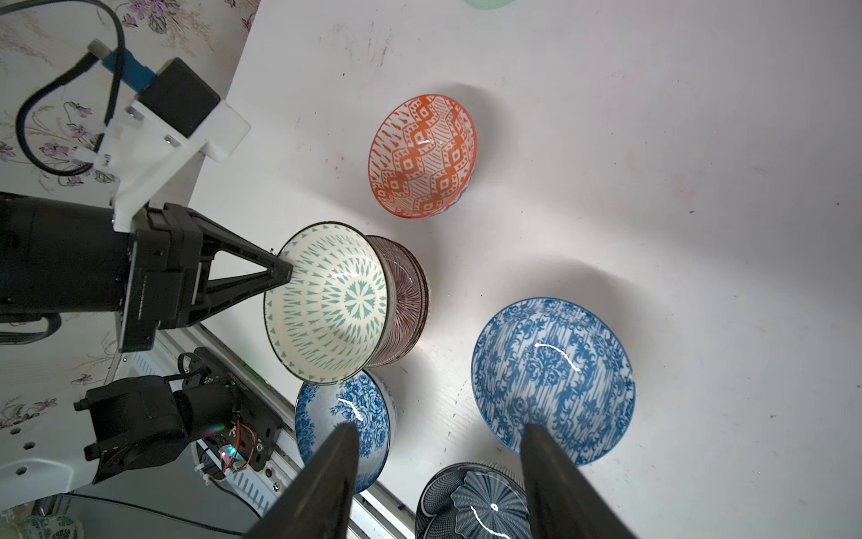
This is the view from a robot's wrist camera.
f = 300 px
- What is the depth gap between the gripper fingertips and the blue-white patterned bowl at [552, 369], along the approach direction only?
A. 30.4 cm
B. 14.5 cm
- B.
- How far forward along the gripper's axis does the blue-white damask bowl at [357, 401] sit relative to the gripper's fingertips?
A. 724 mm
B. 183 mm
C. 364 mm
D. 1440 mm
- B.
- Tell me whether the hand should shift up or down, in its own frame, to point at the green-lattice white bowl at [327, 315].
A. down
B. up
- A.
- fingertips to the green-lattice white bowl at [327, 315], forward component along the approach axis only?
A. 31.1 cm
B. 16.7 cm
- B.
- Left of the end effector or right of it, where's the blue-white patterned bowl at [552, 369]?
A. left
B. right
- B.
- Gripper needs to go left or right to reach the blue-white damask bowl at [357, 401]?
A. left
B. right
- A.
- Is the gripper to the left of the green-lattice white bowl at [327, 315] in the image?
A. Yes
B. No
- B.
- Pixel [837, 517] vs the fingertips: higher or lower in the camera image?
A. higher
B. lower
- B.
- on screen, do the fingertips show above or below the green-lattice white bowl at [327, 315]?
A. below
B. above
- A.
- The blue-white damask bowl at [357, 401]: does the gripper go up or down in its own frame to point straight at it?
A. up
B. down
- B.
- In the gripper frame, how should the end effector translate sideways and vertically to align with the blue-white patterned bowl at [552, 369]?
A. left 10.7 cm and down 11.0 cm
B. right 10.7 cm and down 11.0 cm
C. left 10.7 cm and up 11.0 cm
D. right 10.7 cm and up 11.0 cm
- B.
